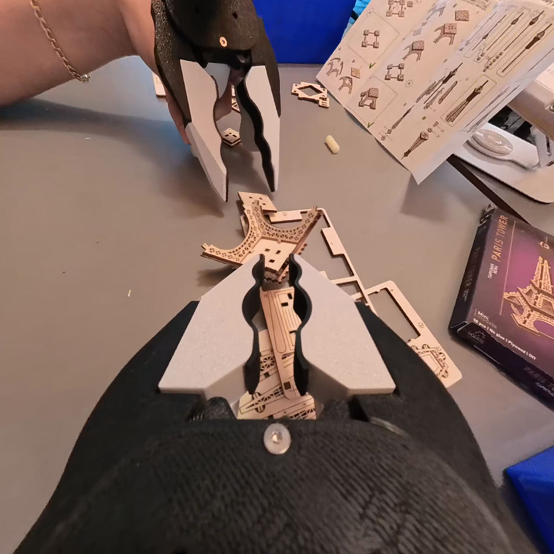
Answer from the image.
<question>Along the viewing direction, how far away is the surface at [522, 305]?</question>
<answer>20.1 centimetres</answer>
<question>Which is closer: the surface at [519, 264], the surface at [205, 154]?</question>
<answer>The surface at [205, 154]</answer>
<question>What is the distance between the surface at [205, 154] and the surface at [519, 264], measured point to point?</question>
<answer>31.1 centimetres</answer>
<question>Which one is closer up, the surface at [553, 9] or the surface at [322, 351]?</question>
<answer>The surface at [322, 351]</answer>
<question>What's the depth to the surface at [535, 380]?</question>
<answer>17.5 centimetres</answer>
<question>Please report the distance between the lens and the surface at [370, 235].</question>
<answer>24.2 centimetres</answer>
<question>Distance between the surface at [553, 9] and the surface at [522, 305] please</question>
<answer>28.1 centimetres</answer>
